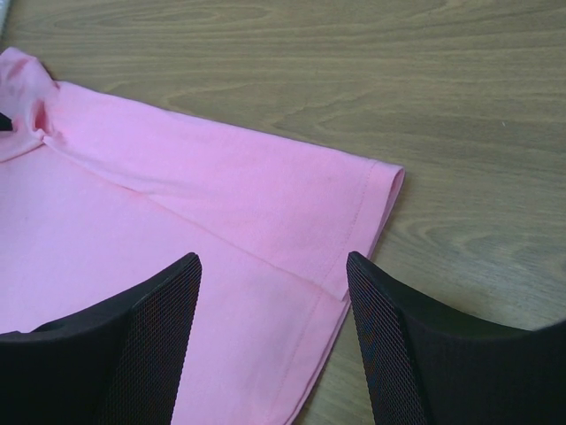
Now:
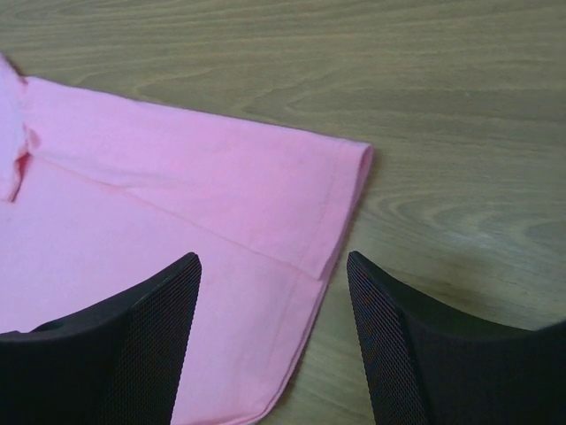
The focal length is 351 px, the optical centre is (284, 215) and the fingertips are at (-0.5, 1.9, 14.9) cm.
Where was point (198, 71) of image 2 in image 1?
[230, 85]
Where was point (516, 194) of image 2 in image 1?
[552, 226]
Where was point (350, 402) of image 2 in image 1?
out of view
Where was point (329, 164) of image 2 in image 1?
[359, 183]
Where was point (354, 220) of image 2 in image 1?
[381, 242]
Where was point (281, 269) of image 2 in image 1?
[303, 287]
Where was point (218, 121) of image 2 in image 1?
[247, 135]
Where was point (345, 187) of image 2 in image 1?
[374, 207]
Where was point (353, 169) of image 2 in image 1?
[383, 190]
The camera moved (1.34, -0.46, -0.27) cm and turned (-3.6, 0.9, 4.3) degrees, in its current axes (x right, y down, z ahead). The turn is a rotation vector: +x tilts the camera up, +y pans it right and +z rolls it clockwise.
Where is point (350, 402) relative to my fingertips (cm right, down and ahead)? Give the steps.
Match in image 1: out of view, so can't triangulate
Estimated depth ≈ 20.7 cm
Right of the camera ≈ 3.9 cm
Down from the camera ≈ 11.2 cm
Offset = (right, down, depth) - fingertips = (3.9, 11.2, 20.7) - (-0.5, 1.9, 14.9) = (4.4, 9.3, 5.8) cm
Between the fingers? no
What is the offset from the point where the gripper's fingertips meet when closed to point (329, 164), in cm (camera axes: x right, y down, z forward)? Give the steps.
Match in image 1: (359, 183)
Lens distortion: small
With the camera's turn undone = (359, 183) rotated by (3.6, -0.9, -4.3) degrees = (350, 155)
Parallax in x = 350 - 329 = 21 px
Pixels from centre = 350 - 284 = 66 px
Depth = (focal length * move right - pixels from centre * move ahead) / parallax = (351 * 1.34 - 66 * (-0.27)) / 21 = (470.34 - (-17.82)) / 21 = 488.16 / 21 = 23.2 cm
Right of the camera = (x - centre x) * depth / focal length = (329 - 284) * 23.2 / 351 = 3.0 cm
Down from the camera = (y - centre y) * depth / focal length = (164 - 215) * 23.2 / 351 = -3.4 cm
Offset = (right, down, depth) - fingertips = (3.0, -3.4, 23.2) - (-0.5, 1.9, 14.9) = (3.5, -5.3, 8.3) cm
Between the fingers? no
